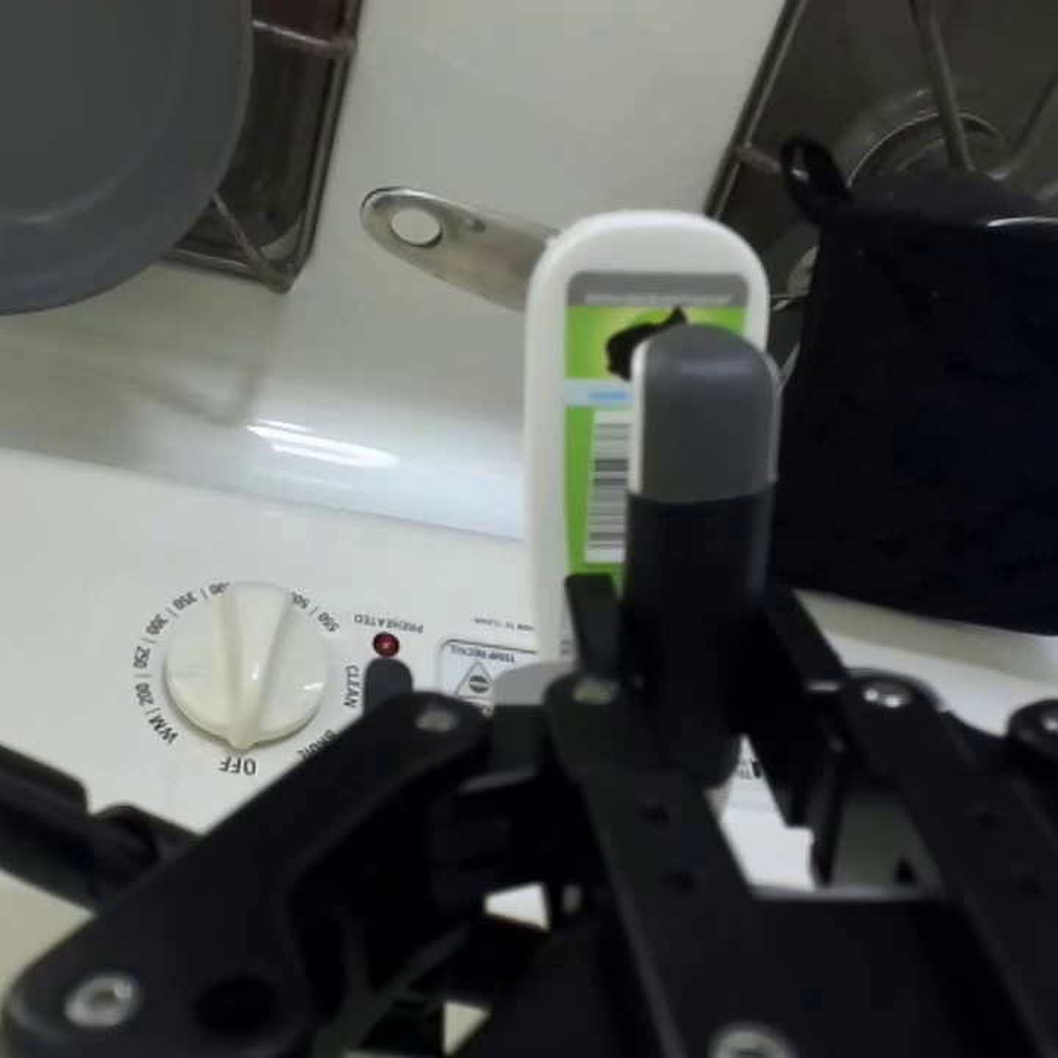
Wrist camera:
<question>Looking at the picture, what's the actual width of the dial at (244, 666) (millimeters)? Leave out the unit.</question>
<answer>48</answer>
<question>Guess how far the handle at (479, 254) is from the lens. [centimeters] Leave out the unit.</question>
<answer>33.4</answer>
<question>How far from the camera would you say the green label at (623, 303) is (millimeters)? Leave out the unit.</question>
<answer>165</answer>
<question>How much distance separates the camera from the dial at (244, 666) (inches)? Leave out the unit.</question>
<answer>12.4</answer>
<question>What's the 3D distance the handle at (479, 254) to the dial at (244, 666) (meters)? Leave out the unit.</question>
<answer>0.144</answer>
